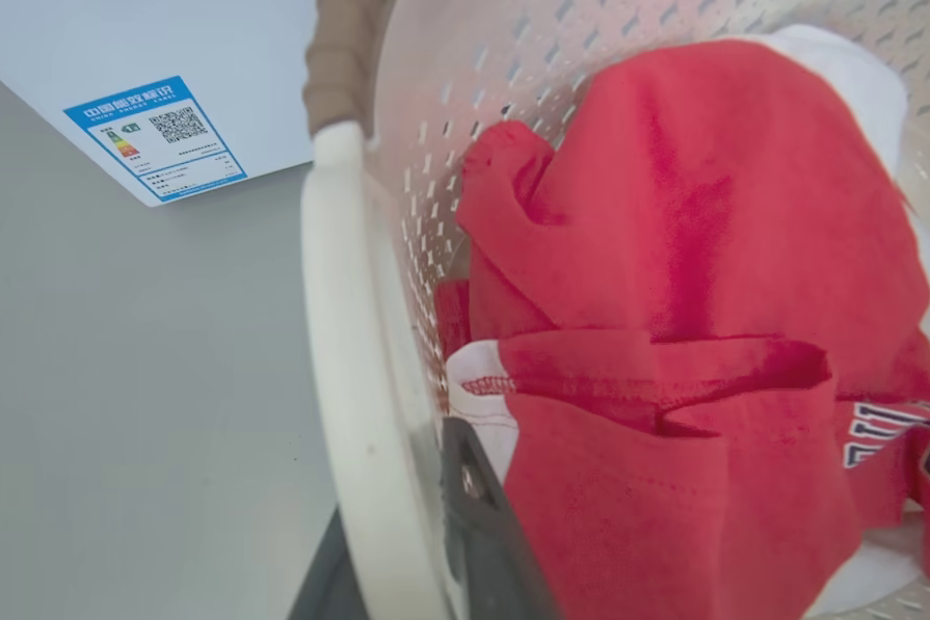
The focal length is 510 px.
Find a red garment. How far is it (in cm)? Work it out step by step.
Pixel: (698, 302)
Edge pixels: (592, 87), (812, 599)
Size in the image = sqrt((812 - 592)^2 + (599 - 87)^2) = 557 px
Actual size: about 17.2 cm
Depth = focal length * actual size / size in the image = 510 * 17.2 / 557 = 15.7 cm
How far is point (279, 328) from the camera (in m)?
0.23
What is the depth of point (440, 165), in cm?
14.4
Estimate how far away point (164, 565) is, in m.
0.23
